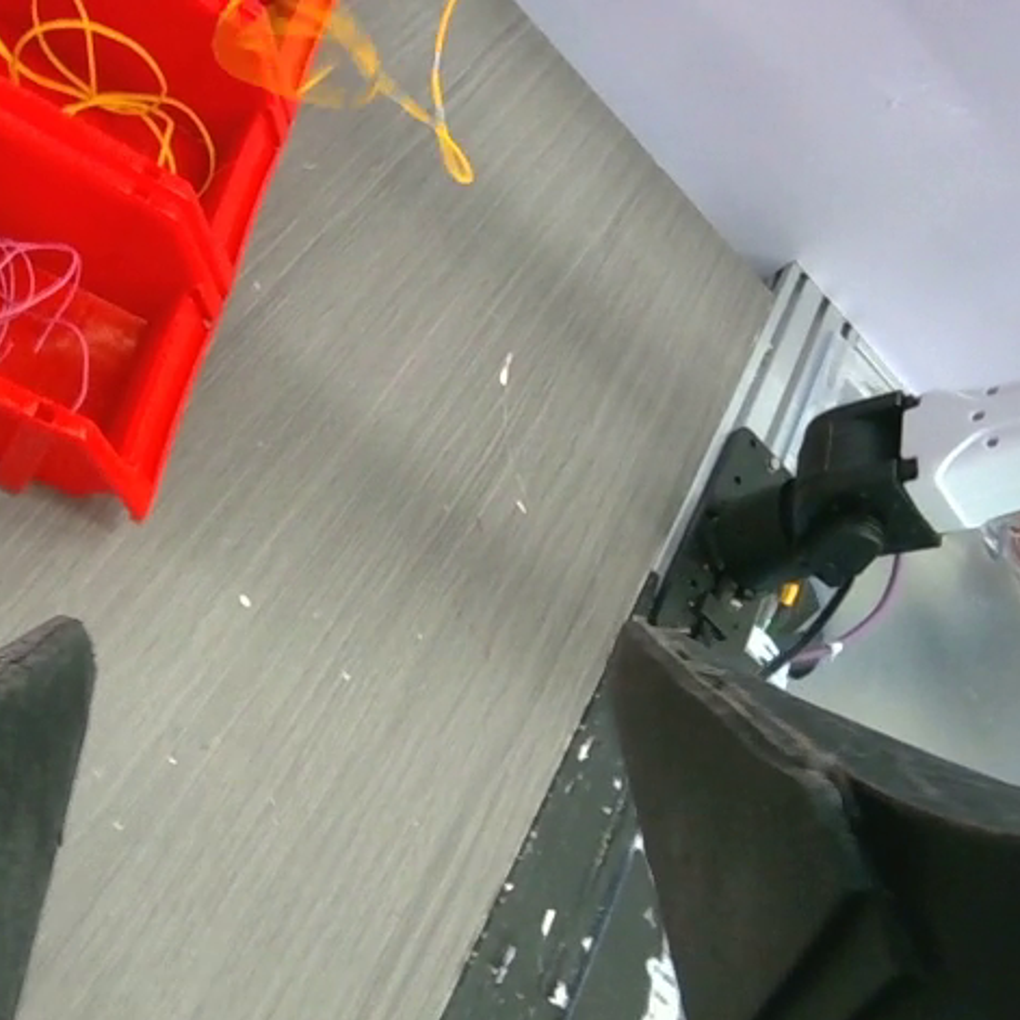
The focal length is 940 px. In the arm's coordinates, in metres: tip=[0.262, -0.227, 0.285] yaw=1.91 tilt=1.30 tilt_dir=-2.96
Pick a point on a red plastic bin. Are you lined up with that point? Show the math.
Red plastic bin: pixel (35, 189)
Going straight down, the gripper lands at: (40, 795)
Error right in the picture ≈ -0.045 m
Error up in the picture ≈ 0.237 m
Picture right, in the arm's axes = (cos(yaw), sin(yaw)) = (cos(1.91), sin(1.91)) = (-0.333, 0.943)
Picture up, in the arm's axes = (-sin(yaw), cos(yaw)) = (-0.943, -0.333)
Move = error right * picture right + error up * picture up = -0.045 * (-0.333, 0.943) + 0.237 * (-0.943, -0.333) = (-0.209, -0.121) m
Target = tip + move = (0.262, -0.227) + (-0.209, -0.121) = (0.053, -0.348) m
Distance to move = sqrt((-0.209)^2 + (-0.121)^2) = 0.241 m
Lined up (within 0.02 m)? 0.241 >= 0.02, so no
